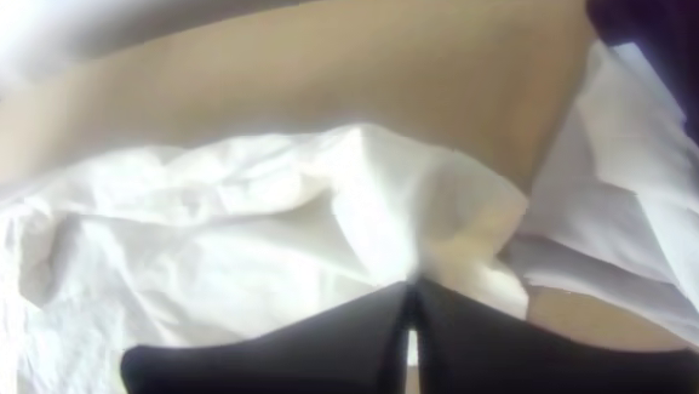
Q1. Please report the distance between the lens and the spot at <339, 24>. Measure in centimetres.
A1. Close to 26 cm.

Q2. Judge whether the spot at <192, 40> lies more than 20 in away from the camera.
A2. No

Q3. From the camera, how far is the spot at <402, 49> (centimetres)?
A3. Its depth is about 24 cm.

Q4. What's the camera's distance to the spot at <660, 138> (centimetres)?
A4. Approximately 12 cm.

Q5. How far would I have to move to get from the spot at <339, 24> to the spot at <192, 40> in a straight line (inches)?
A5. 6 in

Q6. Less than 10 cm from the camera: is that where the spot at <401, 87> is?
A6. No

